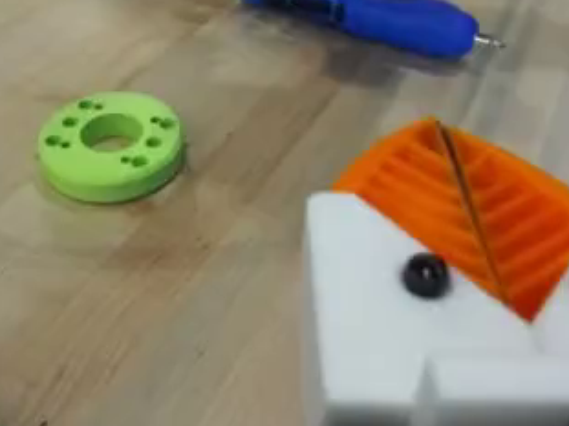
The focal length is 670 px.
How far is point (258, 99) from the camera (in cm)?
48.1
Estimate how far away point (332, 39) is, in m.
0.554
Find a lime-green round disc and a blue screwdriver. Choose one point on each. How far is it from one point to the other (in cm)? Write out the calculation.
Lime-green round disc: pixel (112, 134), depth ~ 43.3 cm
Blue screwdriver: pixel (410, 21), depth ~ 51.4 cm
Offset across the image ~ 22.7 cm
Depth offset = 51.4 - 43.3 = 8.1 cm
Total distance = sqrt(offset across the image**2 + depth offset**2) = sqrt(22.7**2 + 8.1**2) = 24.1 cm
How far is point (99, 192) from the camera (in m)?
0.383
